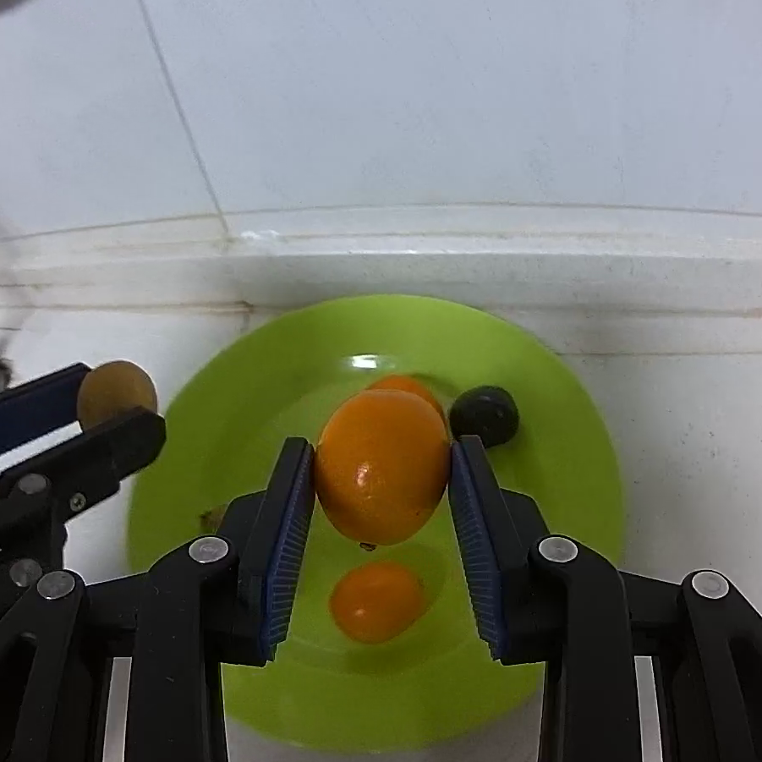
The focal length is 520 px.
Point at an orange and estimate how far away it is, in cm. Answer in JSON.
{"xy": [381, 471], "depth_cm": 10.8}
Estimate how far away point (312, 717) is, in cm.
14.6
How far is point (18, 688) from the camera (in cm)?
4.5
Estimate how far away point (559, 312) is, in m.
0.276
